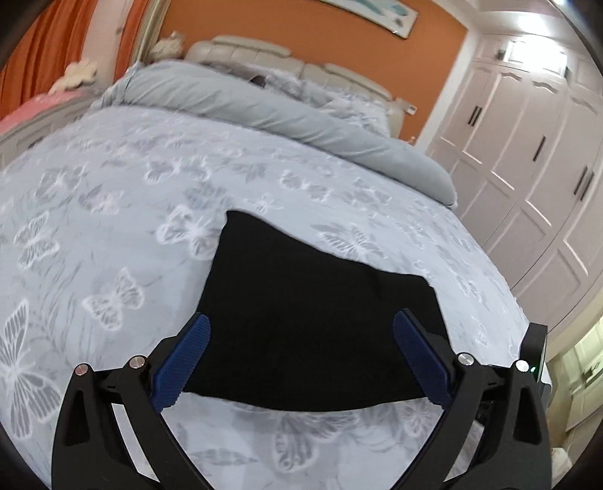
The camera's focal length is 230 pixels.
How much distance lies between point [484, 193] and point [130, 183], point to point, in cm? Roughly is fine. Just the number. Answer: 201
How much distance lies between point [264, 90] and point [283, 435], point to point, in cm? Roughly is fine. Just the number. Answer: 112
How much distance lies between point [284, 149] and point [193, 84], point to point, in cm? Roughly is fine. Just the number. Answer: 53
